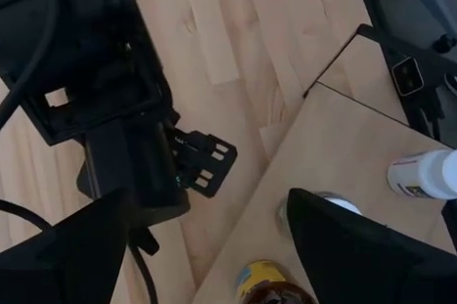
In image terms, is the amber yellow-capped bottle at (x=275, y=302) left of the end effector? no
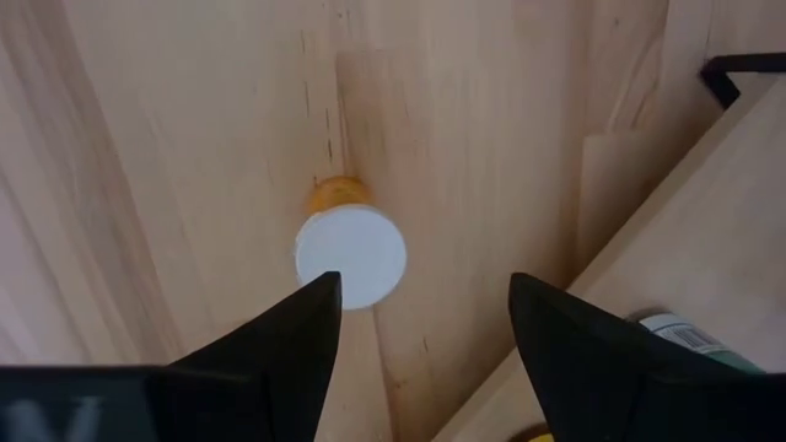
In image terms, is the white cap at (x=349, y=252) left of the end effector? yes
